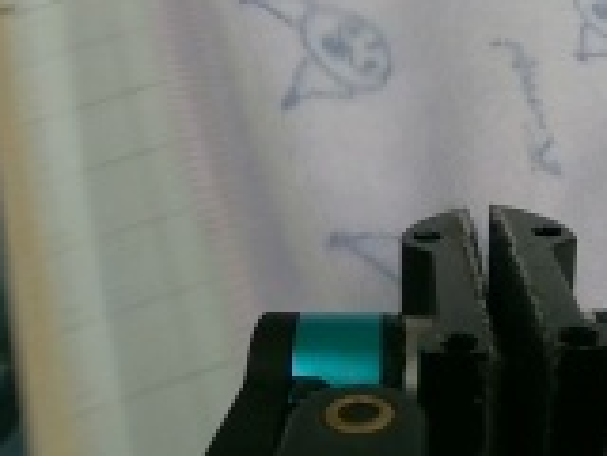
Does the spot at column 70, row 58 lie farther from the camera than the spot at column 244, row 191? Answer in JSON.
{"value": true}

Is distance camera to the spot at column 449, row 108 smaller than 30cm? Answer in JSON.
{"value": true}

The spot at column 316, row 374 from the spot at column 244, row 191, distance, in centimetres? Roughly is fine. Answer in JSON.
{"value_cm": 11}

